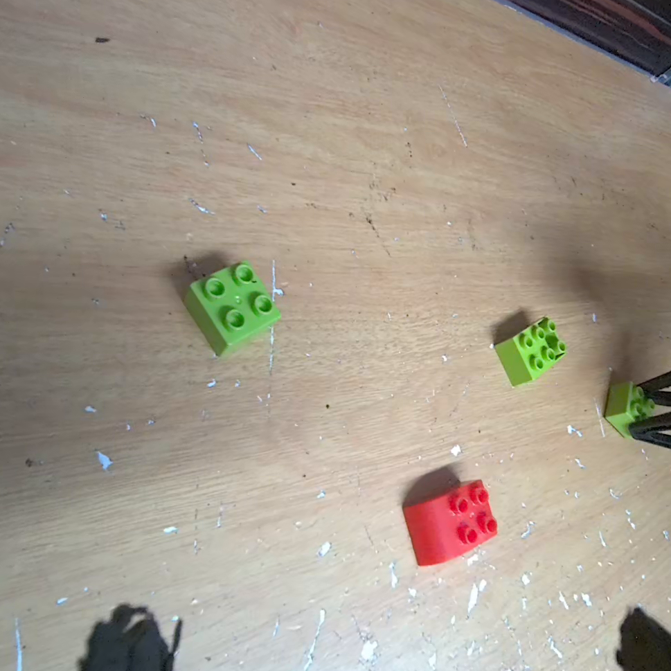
Question: Is the lime green lego brick seen at (227,302) the wrong answer to 'which is more to the left in this image, the lime green lego brick seen at (227,302) or the red plastic brick seen at (449,524)?'
a: no
b: yes
Answer: a

Question: To blur out the red plastic brick seen at (449,524) for privacy, which half of the image should I blur, right or left?
a: left
b: right
Answer: b

Question: To spot the lime green lego brick seen at (227,302) near the end of an edge-to-edge sweep of the photo, should the sweep begin at the left or right edge?
a: right
b: left
Answer: a

